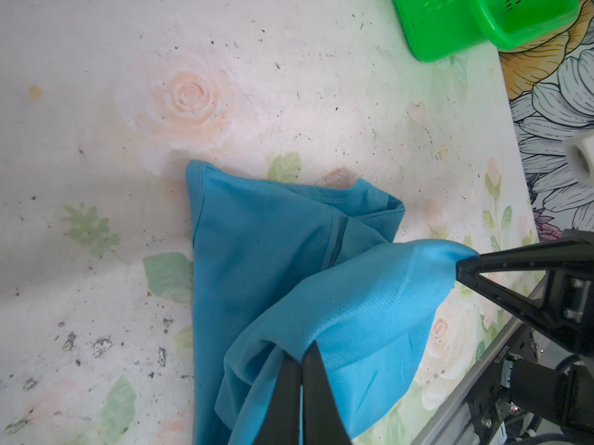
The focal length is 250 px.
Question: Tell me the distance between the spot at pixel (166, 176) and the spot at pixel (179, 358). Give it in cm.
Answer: 12.2 centimeters.

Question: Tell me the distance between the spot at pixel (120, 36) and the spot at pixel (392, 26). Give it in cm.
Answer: 30.4 centimeters.

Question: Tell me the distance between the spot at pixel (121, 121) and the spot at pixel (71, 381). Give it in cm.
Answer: 15.5 centimeters.

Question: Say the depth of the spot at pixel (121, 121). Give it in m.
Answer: 0.172 meters.

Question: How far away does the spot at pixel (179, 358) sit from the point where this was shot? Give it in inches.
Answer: 7.2 inches.

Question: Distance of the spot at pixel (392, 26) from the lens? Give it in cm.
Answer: 31.1 centimeters.

